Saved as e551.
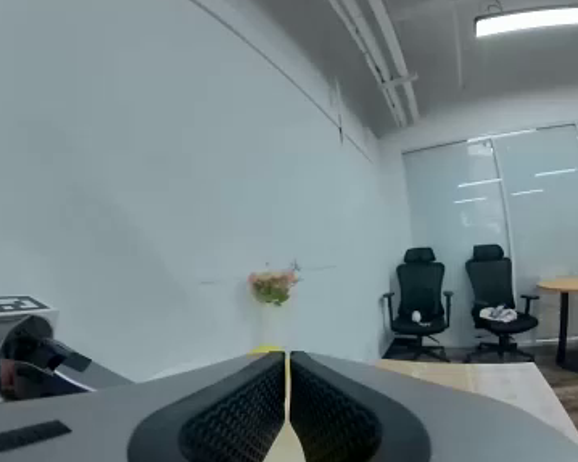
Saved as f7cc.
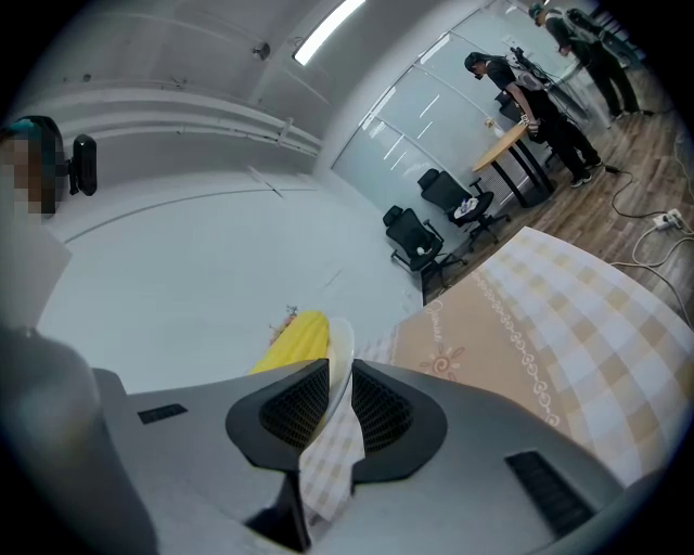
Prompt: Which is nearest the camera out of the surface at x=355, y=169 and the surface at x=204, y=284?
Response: The surface at x=204, y=284.

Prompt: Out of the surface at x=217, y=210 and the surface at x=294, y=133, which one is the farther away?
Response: The surface at x=294, y=133.

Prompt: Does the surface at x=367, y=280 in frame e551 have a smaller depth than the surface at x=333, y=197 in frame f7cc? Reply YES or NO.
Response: YES.

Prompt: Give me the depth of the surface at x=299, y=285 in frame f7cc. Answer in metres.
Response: Roughly 0.96 m.

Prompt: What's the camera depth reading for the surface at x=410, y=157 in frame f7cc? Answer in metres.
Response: Roughly 1.96 m.

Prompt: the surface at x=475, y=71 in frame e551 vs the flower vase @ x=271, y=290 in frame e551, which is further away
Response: The surface at x=475, y=71 in frame e551.

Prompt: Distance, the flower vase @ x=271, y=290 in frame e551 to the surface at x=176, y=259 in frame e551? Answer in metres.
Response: Roughly 0.35 m.

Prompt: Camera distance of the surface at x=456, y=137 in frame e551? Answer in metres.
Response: Roughly 2.48 m.

